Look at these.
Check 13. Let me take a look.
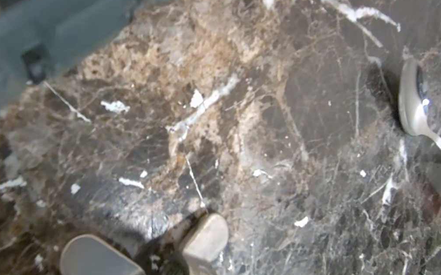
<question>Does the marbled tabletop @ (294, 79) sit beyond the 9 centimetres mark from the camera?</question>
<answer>Yes</answer>
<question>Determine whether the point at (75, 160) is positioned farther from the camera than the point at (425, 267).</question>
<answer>No</answer>
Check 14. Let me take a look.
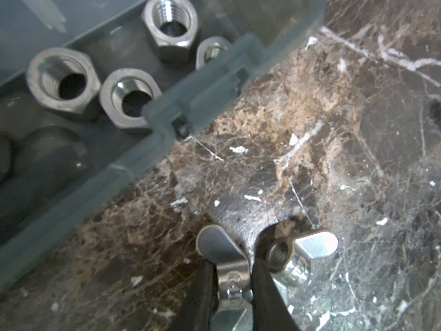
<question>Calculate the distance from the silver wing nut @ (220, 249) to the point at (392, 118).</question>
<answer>About 14.8 centimetres, straight-line.</answer>
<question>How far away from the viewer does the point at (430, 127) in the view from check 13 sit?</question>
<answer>It's about 25.4 centimetres away.</answer>
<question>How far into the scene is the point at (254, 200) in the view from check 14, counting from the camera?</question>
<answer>About 10.5 centimetres.</answer>
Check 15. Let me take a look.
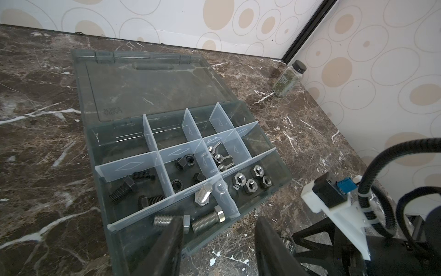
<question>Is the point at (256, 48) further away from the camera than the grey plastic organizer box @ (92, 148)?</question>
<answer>Yes</answer>
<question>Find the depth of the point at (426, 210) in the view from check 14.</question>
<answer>The point at (426, 210) in the view from check 14 sits about 13.1 centimetres away.</answer>
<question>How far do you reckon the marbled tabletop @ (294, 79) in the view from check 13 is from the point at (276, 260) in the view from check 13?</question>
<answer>They're about 8.4 centimetres apart.</answer>
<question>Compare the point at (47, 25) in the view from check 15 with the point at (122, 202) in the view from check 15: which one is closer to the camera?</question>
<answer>Going with the point at (122, 202) in the view from check 15.</answer>
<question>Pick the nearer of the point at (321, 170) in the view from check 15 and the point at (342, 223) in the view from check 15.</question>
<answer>Pretty sure it's the point at (342, 223) in the view from check 15.</answer>
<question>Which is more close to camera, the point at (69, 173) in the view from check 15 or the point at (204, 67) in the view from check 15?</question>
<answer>That's the point at (69, 173) in the view from check 15.</answer>
